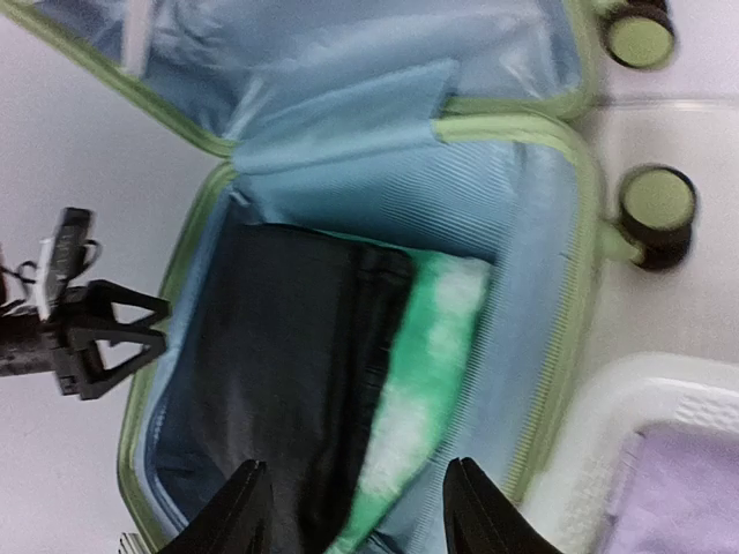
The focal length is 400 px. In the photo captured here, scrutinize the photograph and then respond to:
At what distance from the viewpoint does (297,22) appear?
0.308 metres

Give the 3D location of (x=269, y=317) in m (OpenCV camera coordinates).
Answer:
(-0.069, 0.030, 0.293)

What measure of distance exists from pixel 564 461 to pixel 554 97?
7.95 inches

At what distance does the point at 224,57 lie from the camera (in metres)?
0.378

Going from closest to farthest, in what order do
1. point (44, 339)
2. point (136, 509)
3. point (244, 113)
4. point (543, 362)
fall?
point (543, 362), point (44, 339), point (136, 509), point (244, 113)

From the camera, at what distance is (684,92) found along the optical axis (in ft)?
0.760

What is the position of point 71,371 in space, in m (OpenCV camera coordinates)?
(-0.228, 0.073, 0.249)

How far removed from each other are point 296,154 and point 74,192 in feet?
0.829

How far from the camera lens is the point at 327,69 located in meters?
0.357

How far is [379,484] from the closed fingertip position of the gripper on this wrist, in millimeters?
183

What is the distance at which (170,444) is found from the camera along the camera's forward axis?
0.395m

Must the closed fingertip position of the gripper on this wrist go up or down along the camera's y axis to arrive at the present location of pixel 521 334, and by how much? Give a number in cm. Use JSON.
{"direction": "up", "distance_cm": 2.6}

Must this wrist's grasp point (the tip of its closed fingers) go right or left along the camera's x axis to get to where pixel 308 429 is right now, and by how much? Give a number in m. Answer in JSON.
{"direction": "left", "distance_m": 0.033}

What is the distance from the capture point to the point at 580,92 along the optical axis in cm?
18.7

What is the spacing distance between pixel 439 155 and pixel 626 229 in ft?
0.428

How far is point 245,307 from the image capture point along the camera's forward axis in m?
0.321

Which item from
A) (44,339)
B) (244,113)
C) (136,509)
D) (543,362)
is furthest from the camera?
(244,113)

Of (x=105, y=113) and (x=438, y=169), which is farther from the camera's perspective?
(x=105, y=113)

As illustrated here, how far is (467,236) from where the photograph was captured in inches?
11.97

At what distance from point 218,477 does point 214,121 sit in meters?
0.436

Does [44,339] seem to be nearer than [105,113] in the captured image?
Yes

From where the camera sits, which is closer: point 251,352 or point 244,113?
point 251,352

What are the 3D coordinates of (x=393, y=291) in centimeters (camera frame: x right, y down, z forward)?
(2.0, 0.9, 25.4)

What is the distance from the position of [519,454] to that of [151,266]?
1.356ft

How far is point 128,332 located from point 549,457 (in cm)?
28.6

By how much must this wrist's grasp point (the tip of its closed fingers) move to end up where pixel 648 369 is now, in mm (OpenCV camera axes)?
(118, -14, 37)

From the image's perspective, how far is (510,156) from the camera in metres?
0.220
